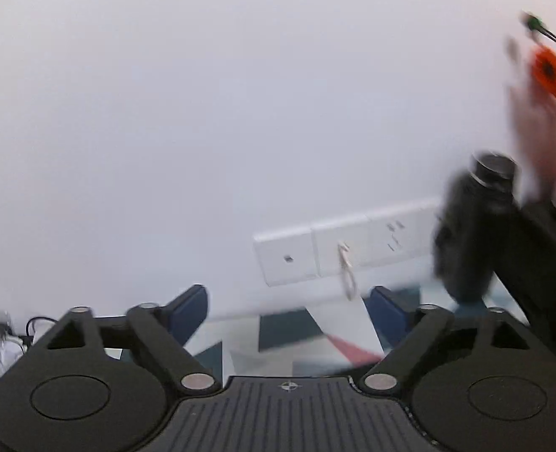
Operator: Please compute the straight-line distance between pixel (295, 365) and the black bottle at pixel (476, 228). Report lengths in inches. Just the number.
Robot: 12.5
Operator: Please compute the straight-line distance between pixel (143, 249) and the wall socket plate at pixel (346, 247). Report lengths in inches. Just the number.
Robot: 12.1
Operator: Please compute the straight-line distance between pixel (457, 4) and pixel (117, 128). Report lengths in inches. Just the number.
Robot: 18.3
